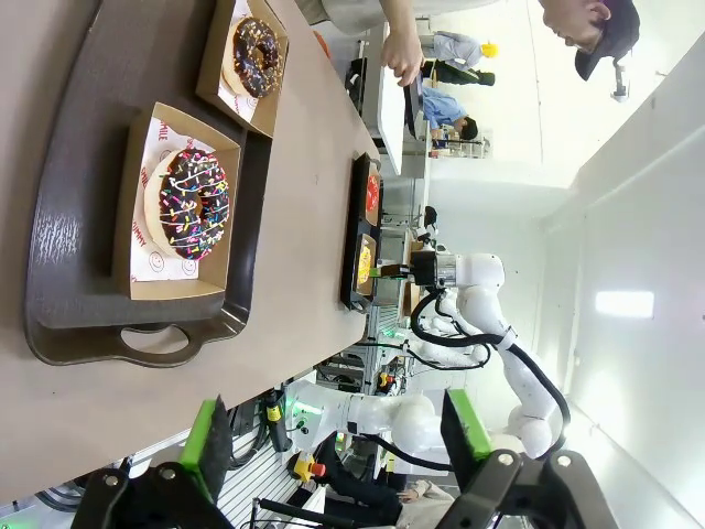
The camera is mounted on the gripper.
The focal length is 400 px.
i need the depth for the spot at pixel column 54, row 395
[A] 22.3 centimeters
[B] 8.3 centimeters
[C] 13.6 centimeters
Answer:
A
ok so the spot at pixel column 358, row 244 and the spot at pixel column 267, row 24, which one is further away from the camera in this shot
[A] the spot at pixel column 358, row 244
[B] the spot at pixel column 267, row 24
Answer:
A
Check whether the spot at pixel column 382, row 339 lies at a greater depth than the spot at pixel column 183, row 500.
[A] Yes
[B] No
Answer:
A
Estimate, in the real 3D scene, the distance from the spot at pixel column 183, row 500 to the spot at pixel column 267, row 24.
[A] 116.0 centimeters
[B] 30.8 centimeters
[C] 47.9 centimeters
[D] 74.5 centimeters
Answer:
C
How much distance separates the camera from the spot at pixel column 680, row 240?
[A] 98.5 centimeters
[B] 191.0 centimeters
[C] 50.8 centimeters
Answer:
B
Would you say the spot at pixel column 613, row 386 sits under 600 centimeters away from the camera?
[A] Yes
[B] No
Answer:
A
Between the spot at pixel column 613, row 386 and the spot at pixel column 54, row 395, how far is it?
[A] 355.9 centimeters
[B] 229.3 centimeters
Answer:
A
